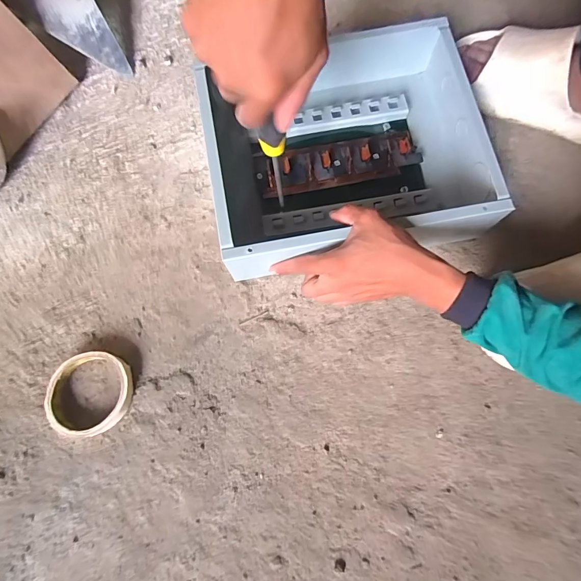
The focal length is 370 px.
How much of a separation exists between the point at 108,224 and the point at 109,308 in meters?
0.11

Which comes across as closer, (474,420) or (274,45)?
(274,45)

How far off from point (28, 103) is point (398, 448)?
2.009 feet

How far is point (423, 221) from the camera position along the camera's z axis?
14.76 inches

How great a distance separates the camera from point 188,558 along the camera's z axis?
0.37 metres

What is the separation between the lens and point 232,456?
39.6 cm

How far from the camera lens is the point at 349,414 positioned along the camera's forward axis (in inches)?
16.06

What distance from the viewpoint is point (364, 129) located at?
491 millimetres

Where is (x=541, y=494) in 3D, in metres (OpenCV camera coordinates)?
(0.264, 0.214, 0.389)

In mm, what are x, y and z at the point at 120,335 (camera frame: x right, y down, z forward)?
(-199, 53, 433)

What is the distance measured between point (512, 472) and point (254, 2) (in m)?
0.47

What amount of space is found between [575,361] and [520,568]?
0.24 m

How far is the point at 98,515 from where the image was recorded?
381 mm

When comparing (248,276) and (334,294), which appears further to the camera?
(248,276)

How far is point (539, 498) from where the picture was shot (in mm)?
388

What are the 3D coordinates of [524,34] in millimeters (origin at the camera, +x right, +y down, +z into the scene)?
(281, -307, 445)

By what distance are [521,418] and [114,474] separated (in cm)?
44.2

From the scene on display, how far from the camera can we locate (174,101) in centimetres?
50.8

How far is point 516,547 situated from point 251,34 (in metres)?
0.51

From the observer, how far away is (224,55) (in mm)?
220

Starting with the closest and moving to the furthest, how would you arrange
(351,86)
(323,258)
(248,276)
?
(323,258) → (248,276) → (351,86)

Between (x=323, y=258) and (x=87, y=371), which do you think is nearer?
(x=323, y=258)

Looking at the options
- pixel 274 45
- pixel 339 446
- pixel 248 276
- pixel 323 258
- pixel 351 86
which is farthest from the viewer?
pixel 351 86
